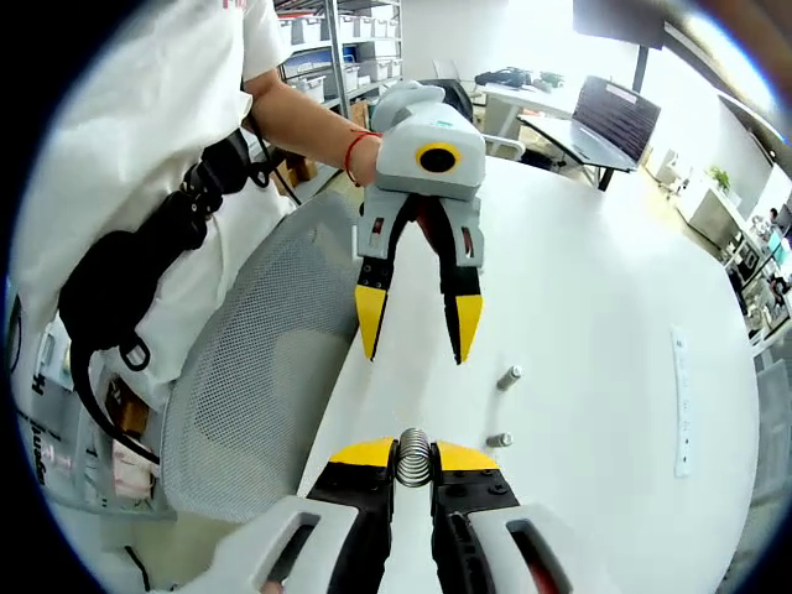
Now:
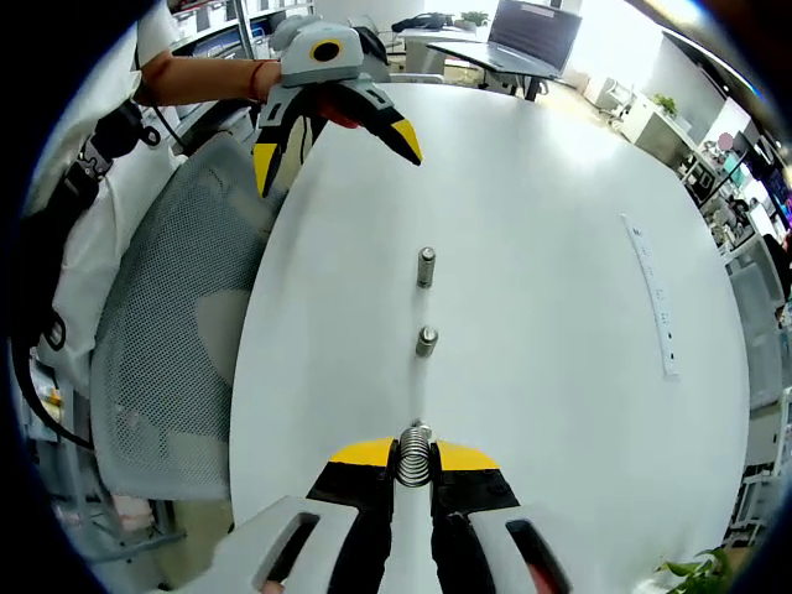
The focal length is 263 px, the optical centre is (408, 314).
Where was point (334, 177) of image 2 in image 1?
[427, 257]
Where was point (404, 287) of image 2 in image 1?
[481, 382]
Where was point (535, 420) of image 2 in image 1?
[561, 500]
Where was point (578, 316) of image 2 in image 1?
[612, 419]
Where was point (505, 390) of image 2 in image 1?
[544, 476]
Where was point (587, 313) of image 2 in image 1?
[620, 417]
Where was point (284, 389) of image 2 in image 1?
hidden
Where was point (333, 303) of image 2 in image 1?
[419, 386]
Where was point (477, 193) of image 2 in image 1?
[550, 298]
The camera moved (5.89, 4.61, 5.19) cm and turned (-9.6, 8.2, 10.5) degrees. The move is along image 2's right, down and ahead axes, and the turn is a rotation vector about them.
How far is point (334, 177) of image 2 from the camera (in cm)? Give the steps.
Match in image 1: (427, 257)
Lens distortion: too large to triangulate
Depth ≈ 34.0 cm
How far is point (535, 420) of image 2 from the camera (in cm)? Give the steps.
Match in image 1: (561, 500)
Lens distortion: too large to triangulate
Depth ≈ 23.0 cm
